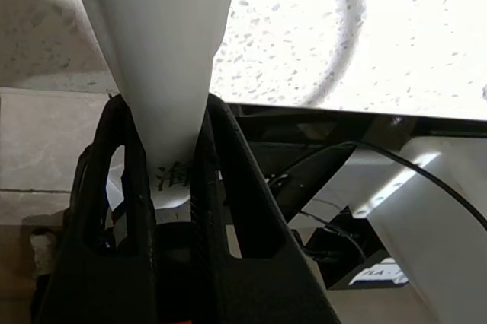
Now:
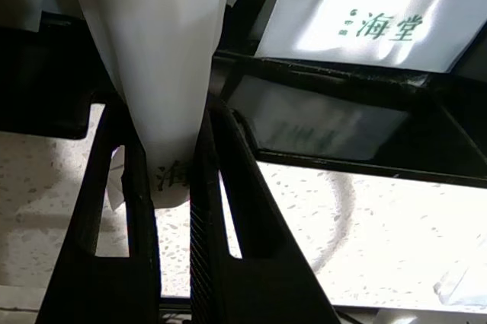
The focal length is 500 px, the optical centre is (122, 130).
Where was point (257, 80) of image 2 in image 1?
out of view
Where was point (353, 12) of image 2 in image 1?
out of view
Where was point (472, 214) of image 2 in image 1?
out of view
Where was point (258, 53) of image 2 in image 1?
out of view
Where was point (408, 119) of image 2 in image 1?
out of view
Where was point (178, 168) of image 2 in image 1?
on the gripper
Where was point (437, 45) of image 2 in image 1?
out of view
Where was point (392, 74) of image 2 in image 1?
out of view
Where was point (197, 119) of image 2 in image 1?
on the gripper
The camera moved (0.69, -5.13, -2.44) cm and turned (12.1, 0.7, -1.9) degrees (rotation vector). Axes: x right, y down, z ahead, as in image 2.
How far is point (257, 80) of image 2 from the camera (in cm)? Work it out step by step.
Same point in image 1: out of view, so can't triangulate
Depth by eye: about 15.4 cm
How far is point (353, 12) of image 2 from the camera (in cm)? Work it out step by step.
Same point in image 1: out of view, so can't triangulate
Depth by eye: about 13.9 cm
